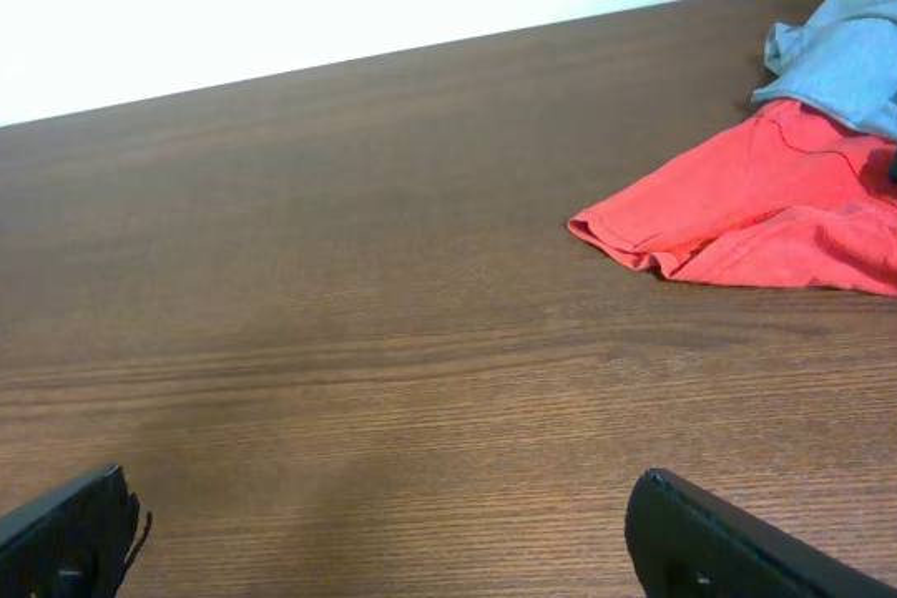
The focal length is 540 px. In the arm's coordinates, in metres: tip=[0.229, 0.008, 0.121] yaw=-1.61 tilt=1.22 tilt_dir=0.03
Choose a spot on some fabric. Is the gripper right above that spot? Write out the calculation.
Fabric: pixel (776, 208)
Where the gripper would land: below the image
Offset right in the image: about 0.205 m
Offset up in the image: about 0.210 m
Image right, in the arm's axes = (cos(yaw), sin(yaw)) = (cos(-1.61), sin(-1.61)) = (-0.039, -0.999)
Image up, in the arm's axes = (-sin(yaw), cos(yaw)) = (0.999, -0.039)
Move = offset right * image right + offset up * image up = 0.205 * (-0.039, -0.999) + 0.210 * (0.999, -0.039) = (0.202, -0.213) m
New position = tip + move = (0.229, 0.008) + (0.202, -0.213) = (0.431, -0.205) m
Length of the move = sqrt(0.202^2 + (-0.213)^2) = 0.294 m
Lined up (within 0.02 m)? 0.294 >= 0.02, so no
